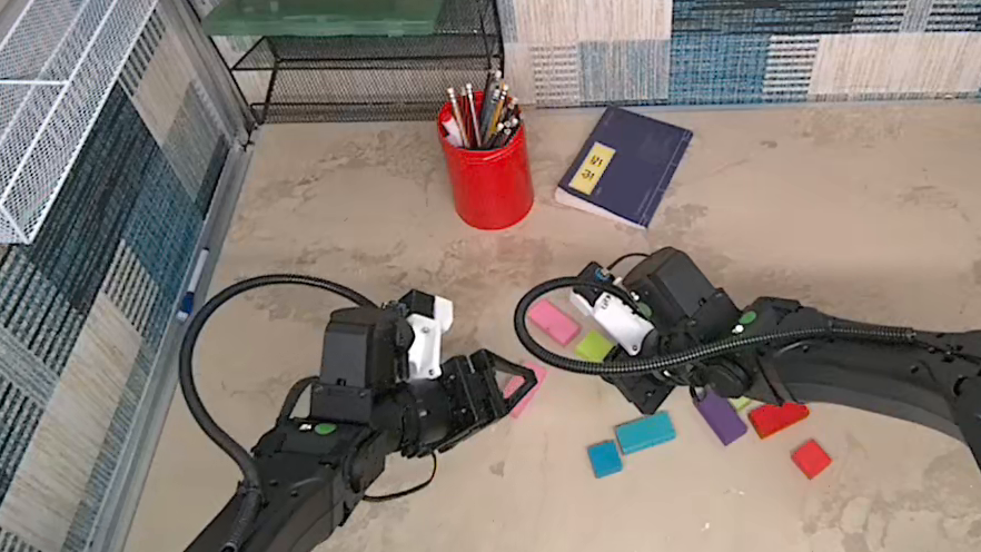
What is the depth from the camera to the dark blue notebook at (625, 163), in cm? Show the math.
Real size ≈ 14.9 cm
Edge pixels: (576, 142), (674, 184)
Size in pixels = √((674 - 576)² + (184 - 142)²) = 107 px
Focal length ≈ 840 px
Depth = focal length × real size / size in pixels = 840 × 14.9 / 107 = 117.0 cm
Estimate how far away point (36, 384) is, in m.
0.826
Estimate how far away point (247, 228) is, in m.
1.114
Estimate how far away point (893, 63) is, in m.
1.231
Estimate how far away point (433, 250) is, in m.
1.086
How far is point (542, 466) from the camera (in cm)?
90.2
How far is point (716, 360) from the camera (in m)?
0.689
